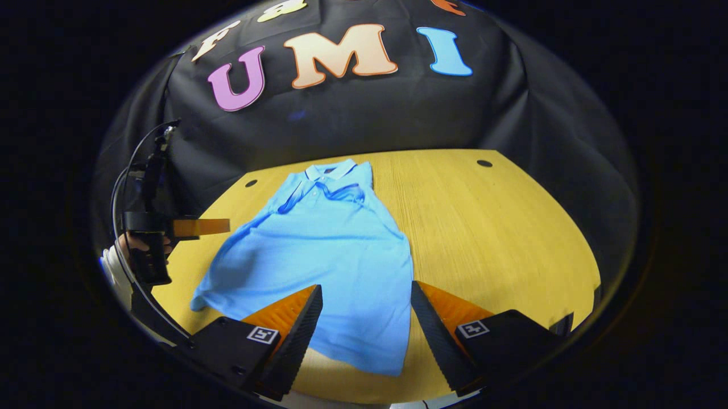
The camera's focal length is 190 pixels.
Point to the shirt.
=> <319, 244>
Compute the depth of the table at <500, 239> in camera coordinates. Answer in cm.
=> roughly 24 cm
